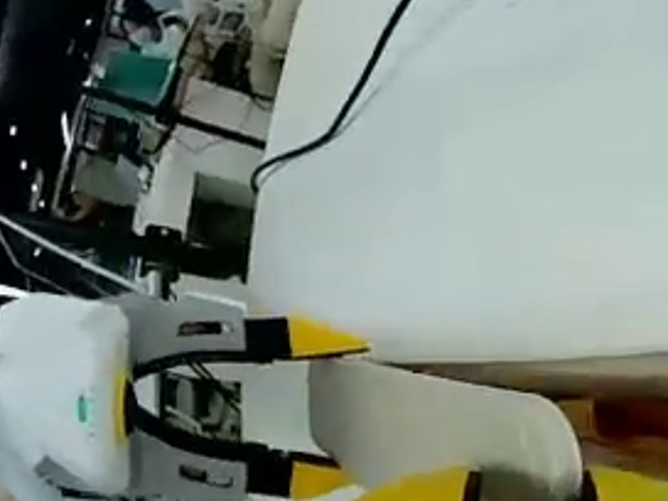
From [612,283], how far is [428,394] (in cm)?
10.1

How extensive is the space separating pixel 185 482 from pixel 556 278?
0.204 metres

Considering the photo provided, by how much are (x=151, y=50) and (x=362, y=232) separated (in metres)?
1.646

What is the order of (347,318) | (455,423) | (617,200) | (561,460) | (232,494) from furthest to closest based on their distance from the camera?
(347,318), (232,494), (617,200), (455,423), (561,460)

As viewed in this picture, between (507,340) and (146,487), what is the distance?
0.194m

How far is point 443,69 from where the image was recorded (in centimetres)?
34.0

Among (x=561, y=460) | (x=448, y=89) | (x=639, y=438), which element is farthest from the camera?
(x=448, y=89)

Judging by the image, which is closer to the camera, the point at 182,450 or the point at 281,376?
the point at 182,450

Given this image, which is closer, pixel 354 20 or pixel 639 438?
pixel 639 438

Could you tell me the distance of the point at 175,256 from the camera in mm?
796

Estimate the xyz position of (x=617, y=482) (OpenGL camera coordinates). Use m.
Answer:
(0.054, -0.049, -0.086)

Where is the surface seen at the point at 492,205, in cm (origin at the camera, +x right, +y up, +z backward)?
(8.5, 2.5, -27.0)

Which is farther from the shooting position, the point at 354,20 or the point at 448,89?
the point at 354,20

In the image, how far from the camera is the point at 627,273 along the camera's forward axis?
0.185 m

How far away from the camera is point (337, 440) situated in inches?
10.10

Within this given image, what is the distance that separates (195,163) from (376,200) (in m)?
1.775

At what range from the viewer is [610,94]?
8.15 inches

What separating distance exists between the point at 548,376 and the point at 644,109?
12.5 cm

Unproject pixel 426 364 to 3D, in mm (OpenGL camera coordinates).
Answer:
(52, -67, -298)

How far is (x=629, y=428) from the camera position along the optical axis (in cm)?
16.5

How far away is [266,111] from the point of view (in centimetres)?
210.3

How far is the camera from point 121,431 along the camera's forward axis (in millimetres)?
188

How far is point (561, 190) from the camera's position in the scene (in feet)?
0.740
